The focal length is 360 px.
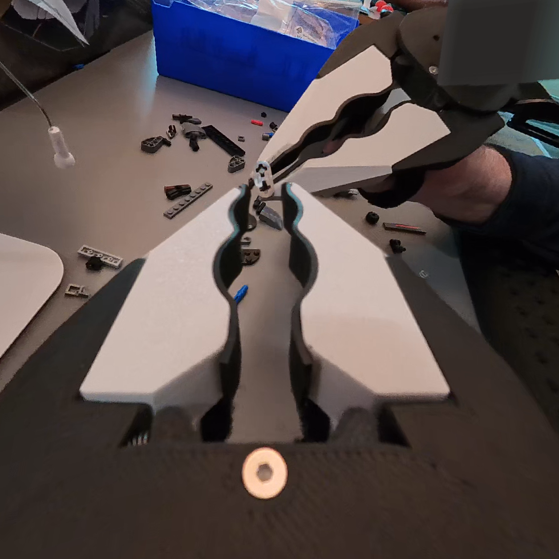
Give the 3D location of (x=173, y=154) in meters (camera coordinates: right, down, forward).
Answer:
(-0.115, -0.138, 0.367)

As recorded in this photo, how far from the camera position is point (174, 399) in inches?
2.67

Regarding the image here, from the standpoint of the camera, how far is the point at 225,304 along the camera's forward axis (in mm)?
82

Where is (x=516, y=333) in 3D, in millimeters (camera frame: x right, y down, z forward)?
(188, 38, 302)

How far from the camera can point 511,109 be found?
50.0 centimetres

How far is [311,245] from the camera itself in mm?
99

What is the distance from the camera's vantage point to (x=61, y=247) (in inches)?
10.41

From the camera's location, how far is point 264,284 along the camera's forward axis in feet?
0.959

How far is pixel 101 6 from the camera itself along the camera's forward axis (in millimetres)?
423

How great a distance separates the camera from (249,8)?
0.403 metres

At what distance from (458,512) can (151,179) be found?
0.344m

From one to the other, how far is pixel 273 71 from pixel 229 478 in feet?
1.620

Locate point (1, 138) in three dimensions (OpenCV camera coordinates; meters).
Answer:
(-0.266, -0.136, 0.315)

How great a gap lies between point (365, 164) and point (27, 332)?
0.729ft

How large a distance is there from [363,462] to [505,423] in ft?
0.088

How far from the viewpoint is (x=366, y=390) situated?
6.8 centimetres

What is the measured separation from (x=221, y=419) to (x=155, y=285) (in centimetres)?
15.8
